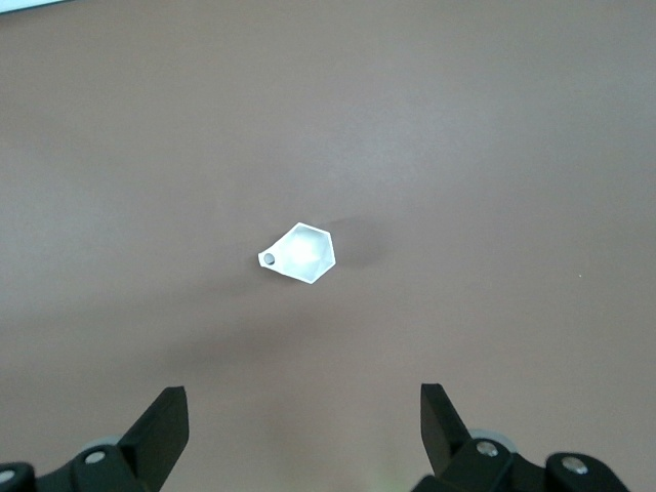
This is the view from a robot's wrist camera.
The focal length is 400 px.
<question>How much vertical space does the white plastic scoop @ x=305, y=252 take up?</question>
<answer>Around 5.2 cm</answer>
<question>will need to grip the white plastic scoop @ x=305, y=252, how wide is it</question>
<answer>Around 9.6 cm</answer>
